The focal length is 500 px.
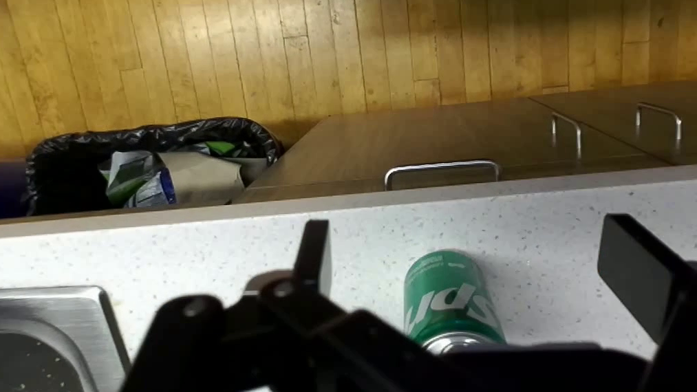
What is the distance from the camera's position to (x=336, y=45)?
1168 millimetres

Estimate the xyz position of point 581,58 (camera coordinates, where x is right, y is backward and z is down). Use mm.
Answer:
(517, -1092, -304)

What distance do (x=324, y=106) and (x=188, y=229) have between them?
2.898 feet

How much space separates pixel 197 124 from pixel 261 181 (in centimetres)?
18.7

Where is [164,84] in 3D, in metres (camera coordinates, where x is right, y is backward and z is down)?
(-0.449, -1.255, -0.275)

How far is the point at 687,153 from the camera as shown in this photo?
48.8 cm

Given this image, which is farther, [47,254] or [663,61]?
[663,61]

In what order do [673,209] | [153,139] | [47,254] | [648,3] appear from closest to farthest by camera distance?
[673,209] < [47,254] < [153,139] < [648,3]

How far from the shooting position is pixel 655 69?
1.079m

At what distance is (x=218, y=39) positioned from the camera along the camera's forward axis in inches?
47.48

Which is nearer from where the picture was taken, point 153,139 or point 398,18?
point 153,139

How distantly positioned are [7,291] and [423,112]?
79.9cm

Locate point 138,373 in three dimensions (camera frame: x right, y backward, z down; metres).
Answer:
(-0.037, -0.092, 0.032)

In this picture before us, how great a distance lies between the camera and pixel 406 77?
1.161m

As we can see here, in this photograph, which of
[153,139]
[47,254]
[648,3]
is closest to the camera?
[47,254]

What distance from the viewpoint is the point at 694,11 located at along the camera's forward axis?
104.1 centimetres

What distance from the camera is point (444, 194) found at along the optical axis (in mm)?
353

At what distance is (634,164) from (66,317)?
1.695ft

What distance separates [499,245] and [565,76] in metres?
0.902

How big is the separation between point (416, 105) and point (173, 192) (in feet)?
1.925

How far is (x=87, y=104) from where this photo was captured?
1295 millimetres

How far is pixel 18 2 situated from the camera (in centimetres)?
123.4

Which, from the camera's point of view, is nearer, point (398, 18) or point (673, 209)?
point (673, 209)
